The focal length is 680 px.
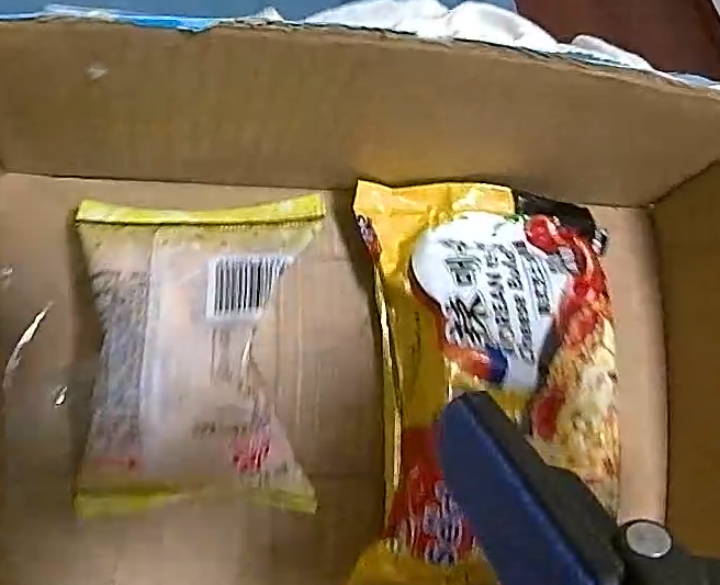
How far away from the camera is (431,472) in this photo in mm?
209

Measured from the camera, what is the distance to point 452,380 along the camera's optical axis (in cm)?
21.0

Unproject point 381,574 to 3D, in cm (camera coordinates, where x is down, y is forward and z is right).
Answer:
(9.1, 20.7, 1.2)

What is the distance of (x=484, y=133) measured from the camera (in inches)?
8.40

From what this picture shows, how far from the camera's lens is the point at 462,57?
6.75 inches

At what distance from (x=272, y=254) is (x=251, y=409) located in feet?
0.147

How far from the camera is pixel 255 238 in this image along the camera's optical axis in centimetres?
19.5

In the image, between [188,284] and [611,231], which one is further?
[611,231]

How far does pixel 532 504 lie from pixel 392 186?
18.0cm

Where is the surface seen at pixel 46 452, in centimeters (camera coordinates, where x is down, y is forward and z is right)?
(5.5, 19.9, -9.8)

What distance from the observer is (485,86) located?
18.7 centimetres

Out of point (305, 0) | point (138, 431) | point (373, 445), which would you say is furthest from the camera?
point (305, 0)

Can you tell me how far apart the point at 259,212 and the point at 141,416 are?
0.070 m

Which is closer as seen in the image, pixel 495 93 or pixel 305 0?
pixel 495 93

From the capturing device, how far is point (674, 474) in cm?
26.2

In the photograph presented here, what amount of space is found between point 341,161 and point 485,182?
6.0cm

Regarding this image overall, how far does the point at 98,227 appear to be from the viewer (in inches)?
7.54

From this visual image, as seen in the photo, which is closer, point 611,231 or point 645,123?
point 645,123

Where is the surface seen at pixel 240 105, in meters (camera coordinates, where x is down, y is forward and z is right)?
(-0.052, 0.183, -0.033)

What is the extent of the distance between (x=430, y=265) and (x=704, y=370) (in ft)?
0.433

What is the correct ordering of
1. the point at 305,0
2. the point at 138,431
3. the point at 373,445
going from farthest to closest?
1. the point at 305,0
2. the point at 373,445
3. the point at 138,431

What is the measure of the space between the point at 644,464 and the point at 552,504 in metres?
0.223

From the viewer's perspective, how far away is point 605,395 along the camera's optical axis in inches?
8.89
